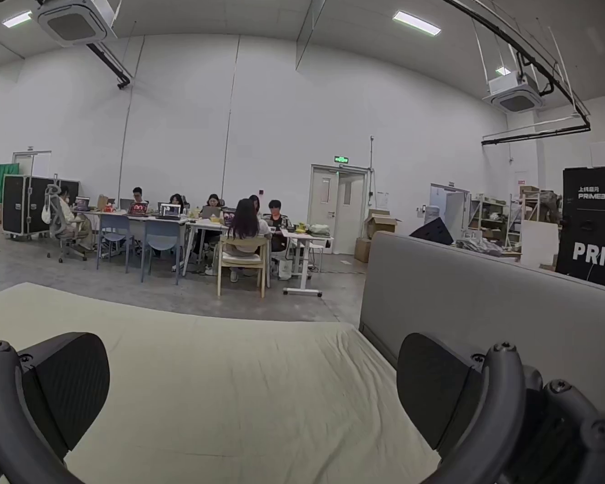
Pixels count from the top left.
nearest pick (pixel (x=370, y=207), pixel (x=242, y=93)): Pixel (x=242, y=93)
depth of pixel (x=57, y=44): 3.38 m
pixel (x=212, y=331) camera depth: 1.10 m
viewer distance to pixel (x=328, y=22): 4.62 m
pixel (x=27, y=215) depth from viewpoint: 2.89 m
